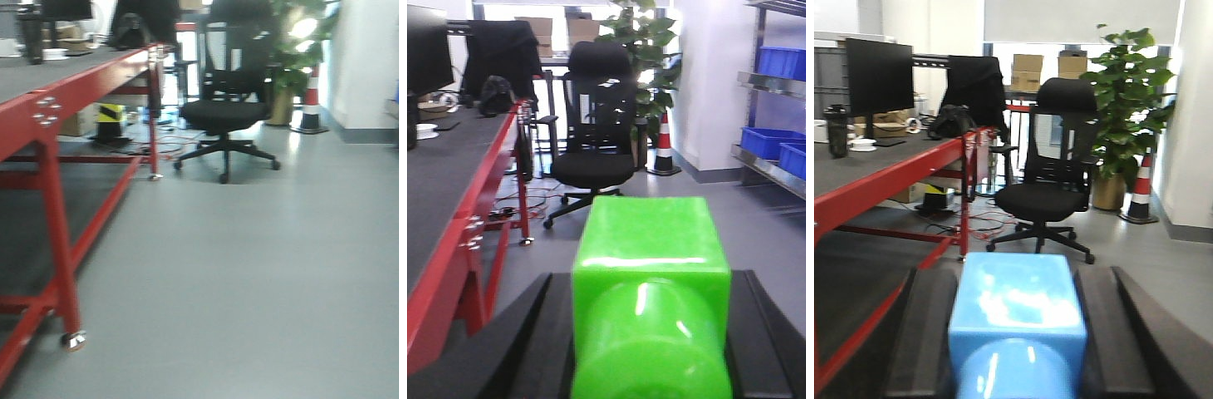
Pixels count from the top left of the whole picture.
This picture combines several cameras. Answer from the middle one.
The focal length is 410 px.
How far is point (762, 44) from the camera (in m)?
2.80
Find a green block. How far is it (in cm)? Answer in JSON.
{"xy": [652, 307], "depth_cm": 8.1}
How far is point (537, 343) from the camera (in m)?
0.09
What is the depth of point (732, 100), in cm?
292.6
